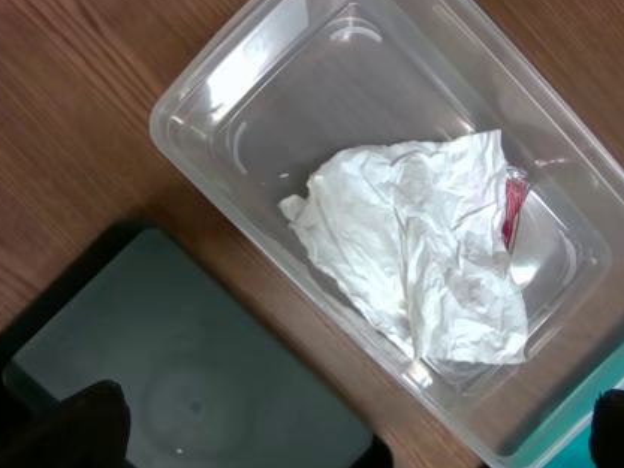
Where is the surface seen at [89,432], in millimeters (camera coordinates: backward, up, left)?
(-86, -34, 38)

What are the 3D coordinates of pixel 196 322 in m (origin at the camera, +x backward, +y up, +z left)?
(-0.385, -0.068, 0.087)

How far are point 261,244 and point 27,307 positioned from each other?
0.705 ft

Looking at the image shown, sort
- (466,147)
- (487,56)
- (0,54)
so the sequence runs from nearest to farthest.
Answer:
(487,56) → (466,147) → (0,54)

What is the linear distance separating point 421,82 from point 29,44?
290 mm

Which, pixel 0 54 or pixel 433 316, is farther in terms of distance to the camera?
pixel 0 54

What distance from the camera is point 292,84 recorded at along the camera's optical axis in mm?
375

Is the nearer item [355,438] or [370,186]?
[370,186]

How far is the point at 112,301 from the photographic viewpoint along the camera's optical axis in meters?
0.384

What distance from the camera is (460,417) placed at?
393 millimetres

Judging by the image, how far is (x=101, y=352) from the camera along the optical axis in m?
0.386

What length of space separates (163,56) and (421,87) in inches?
7.71

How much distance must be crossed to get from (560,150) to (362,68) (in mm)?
160

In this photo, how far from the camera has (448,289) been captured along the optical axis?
321 mm

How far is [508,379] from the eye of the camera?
39.2cm

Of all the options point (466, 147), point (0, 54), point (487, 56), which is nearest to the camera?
point (487, 56)

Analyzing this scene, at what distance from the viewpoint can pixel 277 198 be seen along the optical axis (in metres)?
0.380

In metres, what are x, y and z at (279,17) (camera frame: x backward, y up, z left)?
(-0.364, 0.160, 0.023)

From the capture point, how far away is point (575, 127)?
0.281m

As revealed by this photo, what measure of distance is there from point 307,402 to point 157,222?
7.19 inches

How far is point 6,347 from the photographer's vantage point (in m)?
0.386

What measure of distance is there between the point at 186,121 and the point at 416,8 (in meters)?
0.190
